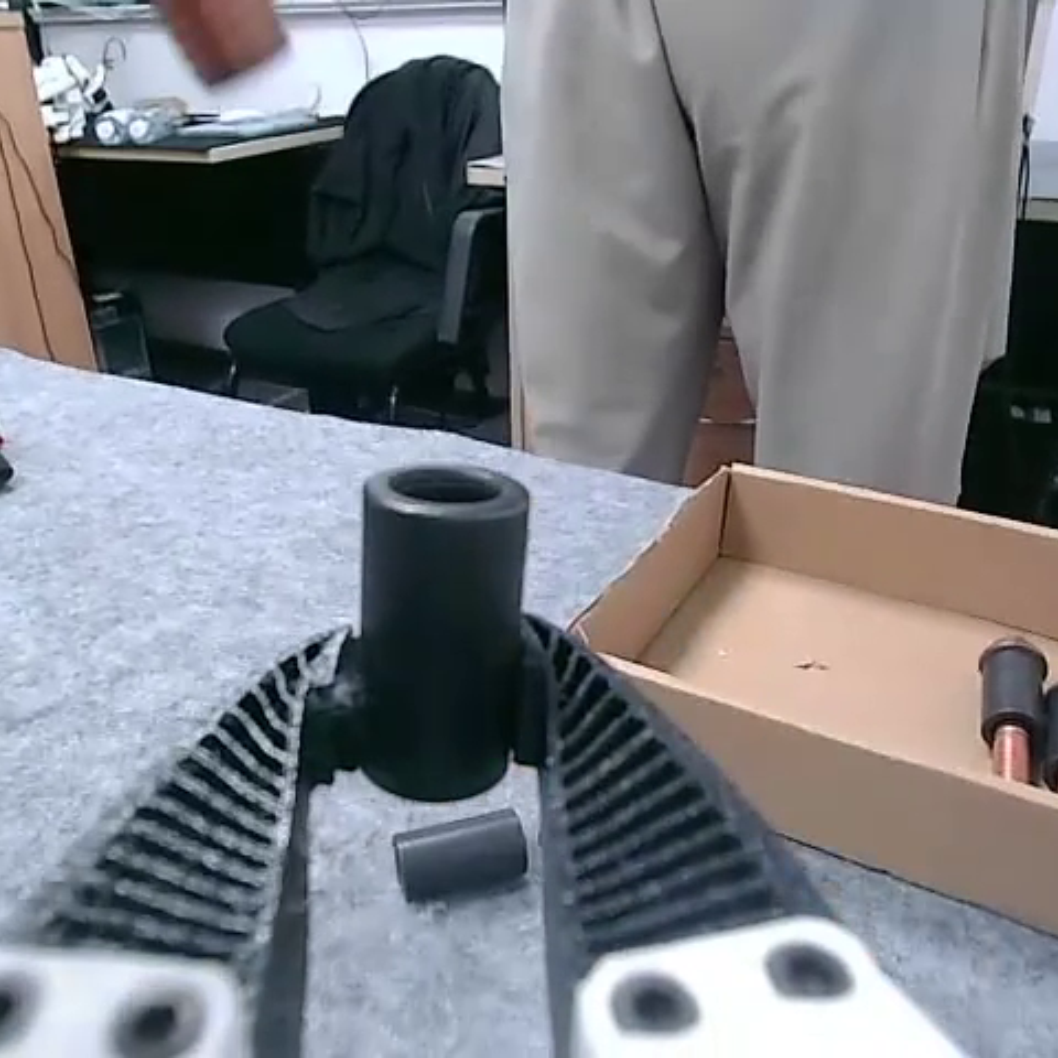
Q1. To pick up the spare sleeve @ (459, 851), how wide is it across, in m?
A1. 0.019 metres

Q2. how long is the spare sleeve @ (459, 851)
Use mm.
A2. 34 millimetres

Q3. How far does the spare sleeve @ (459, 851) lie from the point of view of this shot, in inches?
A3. 10.2 inches

